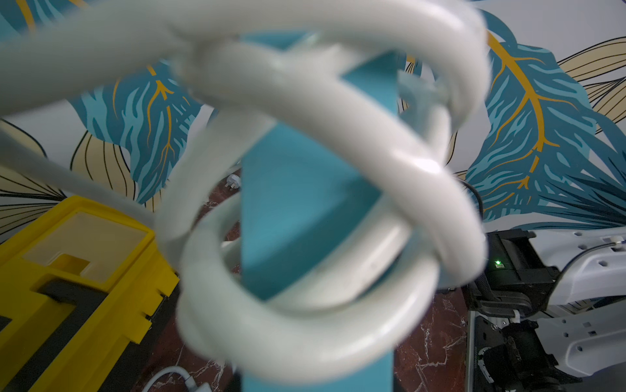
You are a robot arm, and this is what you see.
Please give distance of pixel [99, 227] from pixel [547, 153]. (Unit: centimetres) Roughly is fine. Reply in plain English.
The direct distance between pixel [99, 227] and pixel [547, 153] works out to 83 centimetres.
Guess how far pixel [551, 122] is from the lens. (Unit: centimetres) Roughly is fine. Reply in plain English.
Pixel [551, 122] is at a depth of 46 centimetres.
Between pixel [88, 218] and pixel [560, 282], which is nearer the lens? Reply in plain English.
The nearer to the camera, of pixel [560, 282] and pixel [88, 218], is pixel [560, 282].
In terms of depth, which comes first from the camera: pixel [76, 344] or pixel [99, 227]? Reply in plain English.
Depth-wise, of pixel [76, 344] and pixel [99, 227], the nearer is pixel [76, 344].
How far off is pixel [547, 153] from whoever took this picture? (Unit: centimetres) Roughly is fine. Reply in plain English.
In camera coordinates, pixel [547, 153] has a depth of 48 centimetres.
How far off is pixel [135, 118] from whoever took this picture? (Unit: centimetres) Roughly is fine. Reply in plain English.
Along the camera's viewing axis, pixel [135, 118] is 41 centimetres out.
